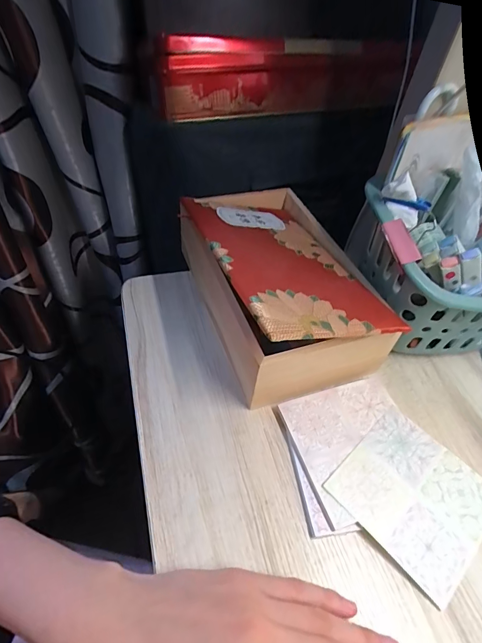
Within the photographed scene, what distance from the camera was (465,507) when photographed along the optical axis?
27.3cm

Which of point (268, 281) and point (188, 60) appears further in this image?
point (188, 60)

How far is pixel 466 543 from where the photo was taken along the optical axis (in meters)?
0.259

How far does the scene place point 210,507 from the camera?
26.5 centimetres

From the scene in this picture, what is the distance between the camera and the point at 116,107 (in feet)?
1.639

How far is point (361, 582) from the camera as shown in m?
0.243

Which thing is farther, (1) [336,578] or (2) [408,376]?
(2) [408,376]

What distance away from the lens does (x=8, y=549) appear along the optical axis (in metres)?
0.221

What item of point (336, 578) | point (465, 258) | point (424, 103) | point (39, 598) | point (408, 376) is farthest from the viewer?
point (408, 376)

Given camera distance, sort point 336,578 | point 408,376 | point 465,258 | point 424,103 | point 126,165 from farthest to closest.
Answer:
point 126,165
point 408,376
point 424,103
point 465,258
point 336,578

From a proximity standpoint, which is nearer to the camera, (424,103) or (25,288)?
(424,103)

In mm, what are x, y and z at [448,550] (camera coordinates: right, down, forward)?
(141, 155, 255)

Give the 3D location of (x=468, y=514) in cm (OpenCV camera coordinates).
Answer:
(16.5, 13.9, 27.1)

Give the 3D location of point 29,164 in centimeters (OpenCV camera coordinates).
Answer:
(-29.3, -21.7, 51.9)

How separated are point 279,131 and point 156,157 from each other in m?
0.155

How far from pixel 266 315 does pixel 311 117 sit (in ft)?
1.019

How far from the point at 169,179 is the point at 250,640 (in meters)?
0.475

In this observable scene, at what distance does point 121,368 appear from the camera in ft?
2.549

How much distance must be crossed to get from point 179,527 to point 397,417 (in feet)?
0.633

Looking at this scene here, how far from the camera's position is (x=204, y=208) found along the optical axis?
0.381 meters

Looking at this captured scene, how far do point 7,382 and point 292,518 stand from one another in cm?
49.3

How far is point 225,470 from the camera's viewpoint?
28.4 centimetres

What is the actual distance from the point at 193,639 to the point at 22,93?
0.566m
